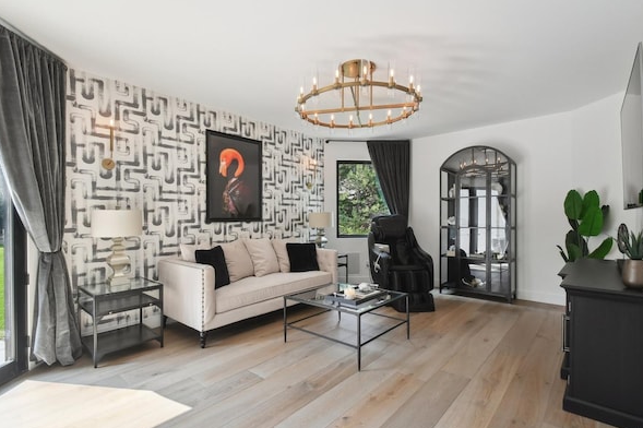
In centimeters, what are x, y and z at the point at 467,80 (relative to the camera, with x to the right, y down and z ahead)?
(134, -123, 308)

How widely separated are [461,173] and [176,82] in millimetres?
3698

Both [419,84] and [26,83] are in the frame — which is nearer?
[26,83]

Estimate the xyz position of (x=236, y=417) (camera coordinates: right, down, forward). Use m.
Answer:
(-0.49, 1.17, 1.96)

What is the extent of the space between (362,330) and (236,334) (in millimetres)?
1230

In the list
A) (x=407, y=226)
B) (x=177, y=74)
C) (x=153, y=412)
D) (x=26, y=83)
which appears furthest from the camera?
(x=407, y=226)

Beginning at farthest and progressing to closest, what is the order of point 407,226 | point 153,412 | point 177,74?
point 407,226 → point 177,74 → point 153,412

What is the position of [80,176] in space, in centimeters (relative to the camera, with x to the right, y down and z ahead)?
(-208, -32, 294)

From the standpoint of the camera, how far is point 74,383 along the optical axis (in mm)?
2362

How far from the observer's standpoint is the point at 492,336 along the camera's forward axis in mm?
3162

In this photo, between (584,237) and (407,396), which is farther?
(584,237)

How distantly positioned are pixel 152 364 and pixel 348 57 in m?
2.84

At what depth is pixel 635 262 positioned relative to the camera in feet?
5.91

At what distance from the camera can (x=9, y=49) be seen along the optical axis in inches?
90.1

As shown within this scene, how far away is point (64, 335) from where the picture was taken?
2619 mm

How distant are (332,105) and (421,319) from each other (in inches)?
99.4

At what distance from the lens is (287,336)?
319cm

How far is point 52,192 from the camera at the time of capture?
8.56 ft

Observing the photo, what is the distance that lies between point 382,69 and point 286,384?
8.32ft

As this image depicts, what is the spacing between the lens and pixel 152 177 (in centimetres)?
343

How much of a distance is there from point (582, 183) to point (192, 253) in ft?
14.8

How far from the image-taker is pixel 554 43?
7.89 feet
